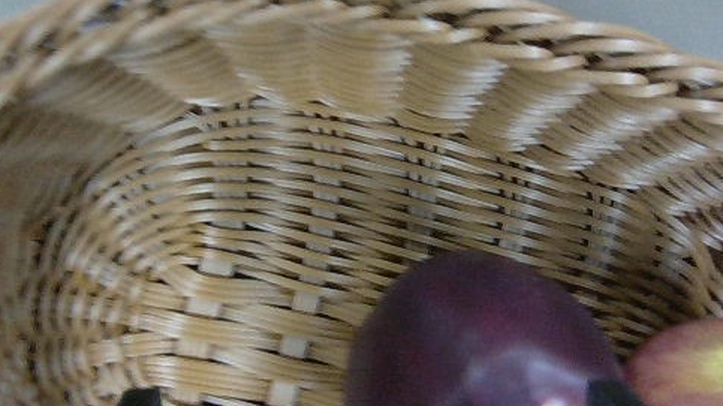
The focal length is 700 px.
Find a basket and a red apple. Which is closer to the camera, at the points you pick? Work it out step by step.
Basket: at (168, 180), depth: about 22.4 cm
Red apple: at (476, 355), depth: about 17.2 cm
Compare the depths: 17.2 < 22.4
Closer to the camera: red apple
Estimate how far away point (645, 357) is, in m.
0.211
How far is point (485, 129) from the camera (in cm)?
22.1
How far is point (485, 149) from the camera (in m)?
0.231
